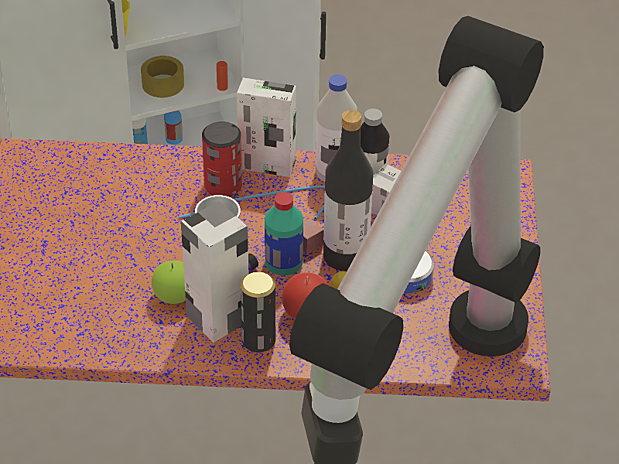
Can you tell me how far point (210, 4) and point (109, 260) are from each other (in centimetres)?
129.4

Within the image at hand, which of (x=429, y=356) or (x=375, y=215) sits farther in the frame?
(x=375, y=215)

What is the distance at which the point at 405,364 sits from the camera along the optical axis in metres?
2.437

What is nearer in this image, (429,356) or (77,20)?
(429,356)

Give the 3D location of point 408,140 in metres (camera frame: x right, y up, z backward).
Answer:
(0.258, 0.238, -4.062)

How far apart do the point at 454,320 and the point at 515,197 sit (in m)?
0.322

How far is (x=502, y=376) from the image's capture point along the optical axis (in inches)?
95.37

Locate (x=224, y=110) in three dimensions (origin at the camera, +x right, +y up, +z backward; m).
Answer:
(-0.219, 0.313, -4.059)

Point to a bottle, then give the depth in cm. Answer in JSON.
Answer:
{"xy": [347, 196], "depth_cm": 246.3}

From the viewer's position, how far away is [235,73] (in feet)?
12.649

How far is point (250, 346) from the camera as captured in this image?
244.1 centimetres

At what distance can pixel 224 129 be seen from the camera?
8.676 feet

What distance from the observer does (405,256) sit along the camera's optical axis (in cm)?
186.1

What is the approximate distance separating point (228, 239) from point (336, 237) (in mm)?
256

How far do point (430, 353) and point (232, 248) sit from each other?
361mm

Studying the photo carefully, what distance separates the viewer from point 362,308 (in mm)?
1824

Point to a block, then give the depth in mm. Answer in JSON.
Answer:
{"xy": [312, 236], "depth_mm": 2587}

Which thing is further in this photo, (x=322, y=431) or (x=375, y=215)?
(x=375, y=215)

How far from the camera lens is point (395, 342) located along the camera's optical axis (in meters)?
1.861
